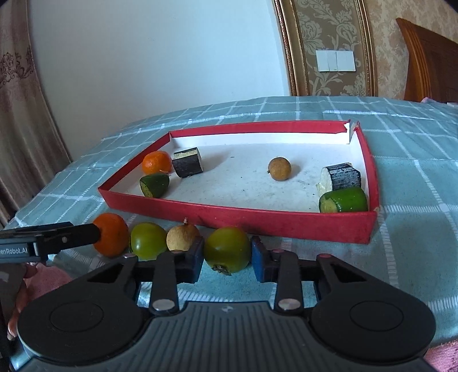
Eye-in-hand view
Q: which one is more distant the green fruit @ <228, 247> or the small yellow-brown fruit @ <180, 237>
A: small yellow-brown fruit
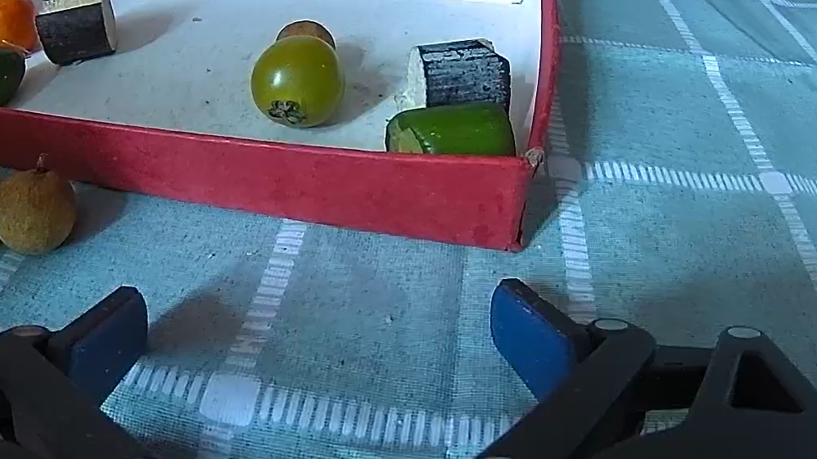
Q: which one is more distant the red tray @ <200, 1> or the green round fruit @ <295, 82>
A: red tray
